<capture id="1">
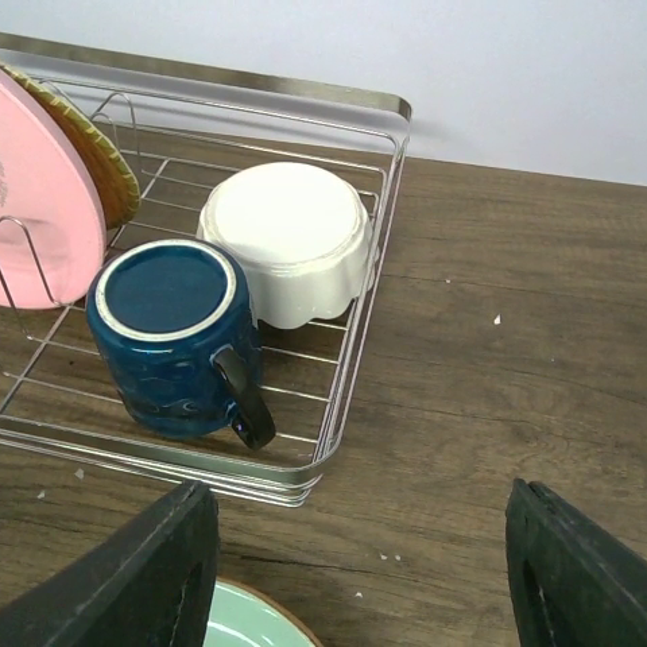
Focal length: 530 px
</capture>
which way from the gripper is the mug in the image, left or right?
left
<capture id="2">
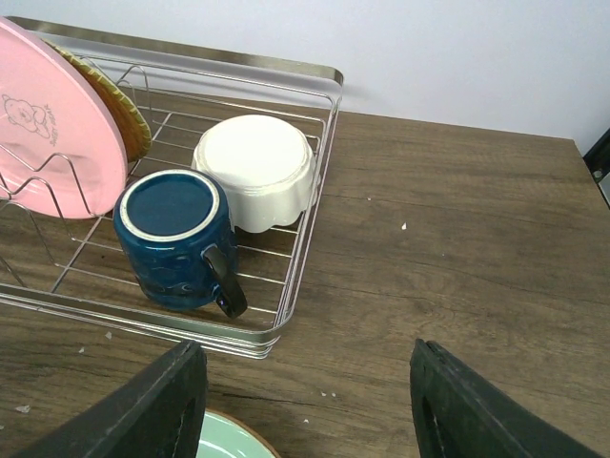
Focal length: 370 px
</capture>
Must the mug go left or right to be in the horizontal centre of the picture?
right
